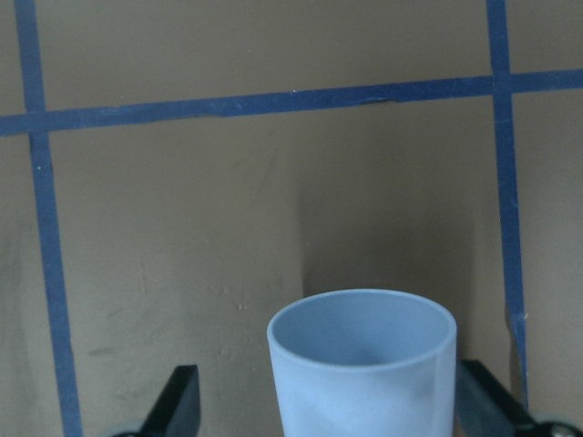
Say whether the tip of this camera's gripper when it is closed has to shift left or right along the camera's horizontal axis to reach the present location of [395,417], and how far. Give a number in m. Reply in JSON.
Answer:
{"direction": "right", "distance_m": 0.024}

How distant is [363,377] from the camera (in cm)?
14.5

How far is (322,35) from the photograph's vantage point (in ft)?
0.672

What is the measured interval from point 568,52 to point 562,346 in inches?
5.92

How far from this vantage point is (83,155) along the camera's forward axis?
0.206 m

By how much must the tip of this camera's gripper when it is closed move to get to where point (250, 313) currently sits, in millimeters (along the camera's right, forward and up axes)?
(-34, 54, 10)

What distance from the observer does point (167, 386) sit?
129mm

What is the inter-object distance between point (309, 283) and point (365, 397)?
0.076 metres

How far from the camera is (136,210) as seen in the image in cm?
20.8

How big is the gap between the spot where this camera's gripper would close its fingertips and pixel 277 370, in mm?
19

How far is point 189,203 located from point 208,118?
0.139ft

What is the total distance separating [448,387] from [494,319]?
0.076m

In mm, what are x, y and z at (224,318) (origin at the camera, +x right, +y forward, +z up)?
(-35, 214, -50)

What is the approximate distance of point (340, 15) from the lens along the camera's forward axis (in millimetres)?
204

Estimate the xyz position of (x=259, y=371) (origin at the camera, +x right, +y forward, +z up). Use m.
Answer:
(-0.017, 0.217, -0.078)

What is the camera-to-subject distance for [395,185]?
0.694 feet

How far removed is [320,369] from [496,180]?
13.4 cm

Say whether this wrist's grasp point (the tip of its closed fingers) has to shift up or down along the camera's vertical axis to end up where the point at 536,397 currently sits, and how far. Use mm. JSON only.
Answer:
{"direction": "down", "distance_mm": 36}

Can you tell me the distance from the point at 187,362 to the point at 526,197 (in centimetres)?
19.2

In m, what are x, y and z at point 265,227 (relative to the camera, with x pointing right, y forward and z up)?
(-0.014, 0.211, -0.004)

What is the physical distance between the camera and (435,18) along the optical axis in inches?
8.11

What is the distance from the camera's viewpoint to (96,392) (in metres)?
0.215
